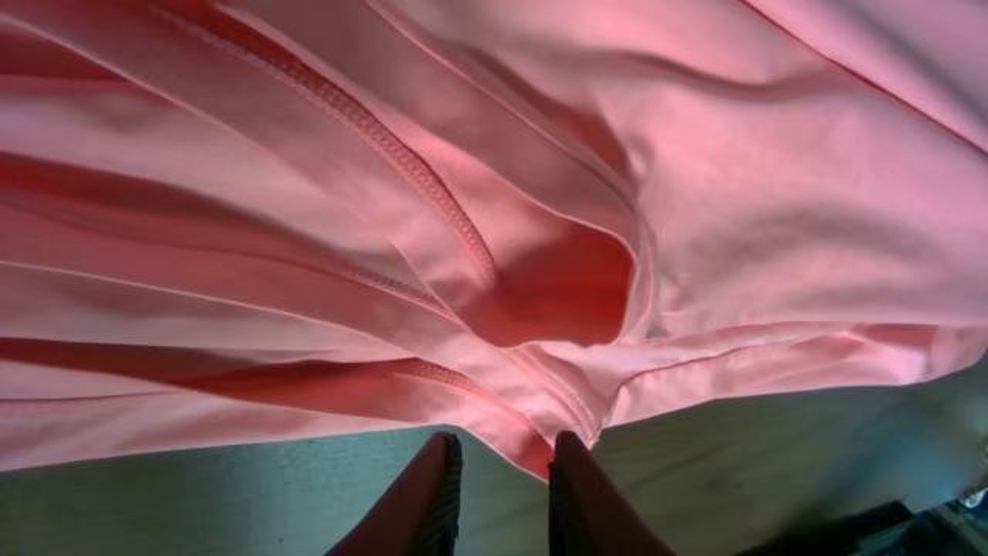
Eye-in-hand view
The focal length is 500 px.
Going 7 inches along the direction the fingers point: short of the pink cloth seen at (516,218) still? True or false?
Answer:
false
Before grasping the pink cloth, what lateral and vertical alignment move is needed?
Answer:
right: 0.2 inches, up: 0.8 inches
